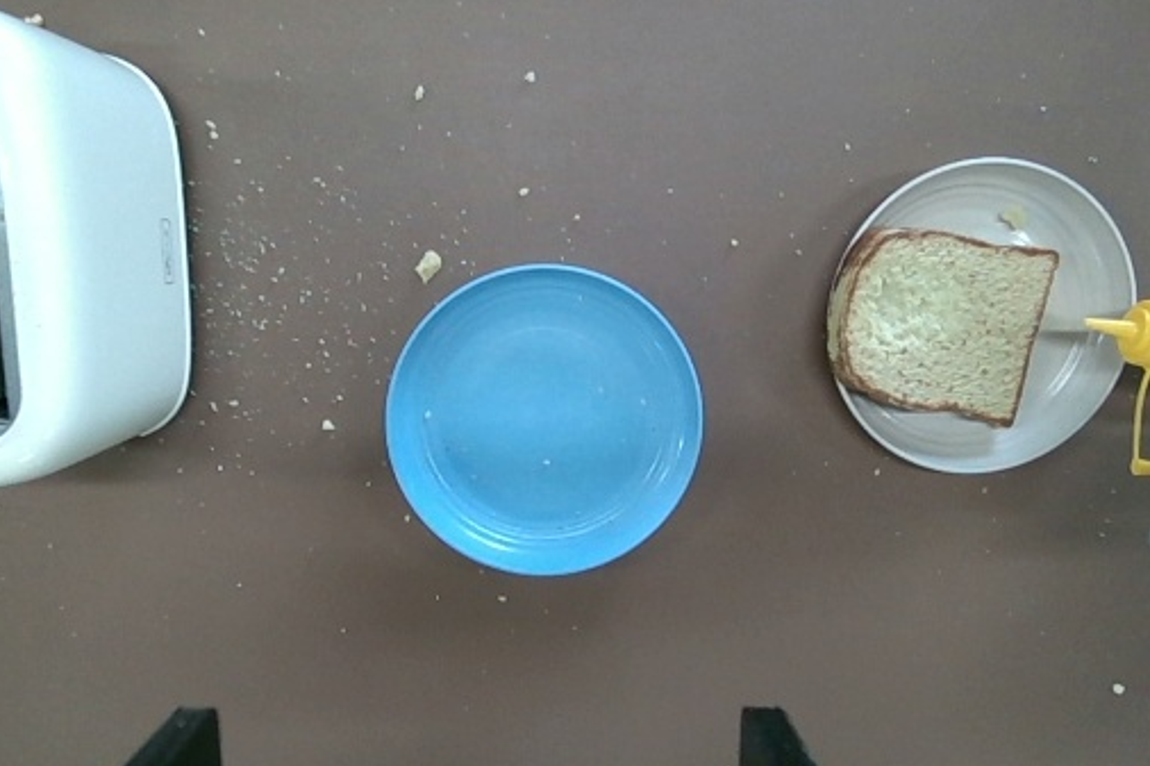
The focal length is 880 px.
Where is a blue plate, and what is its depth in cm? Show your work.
Pixel: (544, 408)
Edges: (387, 419), (701, 419)
Apparent span = 701 - 387 = 314 px
Actual span ≈ 19.6 cm
Distance = focal length · actual span / apparent span = 880 · 19.6 / 314 = 54.9 cm
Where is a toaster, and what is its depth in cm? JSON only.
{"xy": [23, 146], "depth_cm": 38.3}
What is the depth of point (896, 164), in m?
0.552
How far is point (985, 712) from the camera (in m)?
0.615
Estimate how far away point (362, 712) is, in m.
0.603
